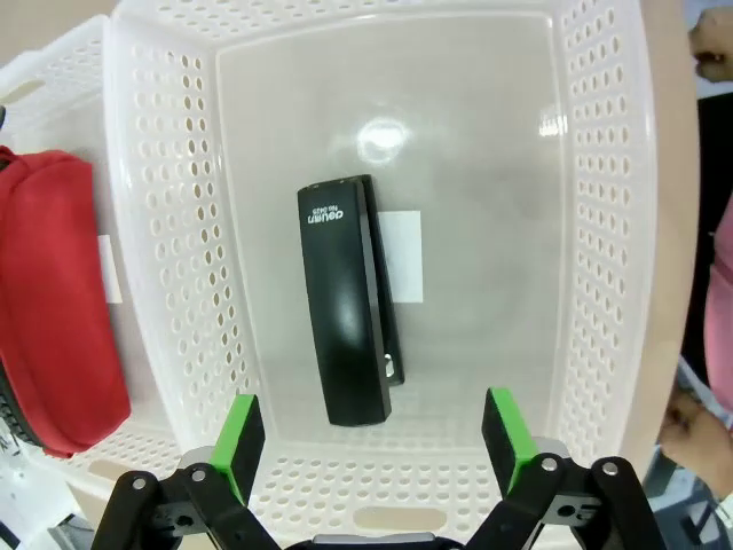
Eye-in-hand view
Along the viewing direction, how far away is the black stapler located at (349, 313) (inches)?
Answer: 7.0 inches
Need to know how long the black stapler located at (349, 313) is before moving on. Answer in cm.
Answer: 11.1 centimetres
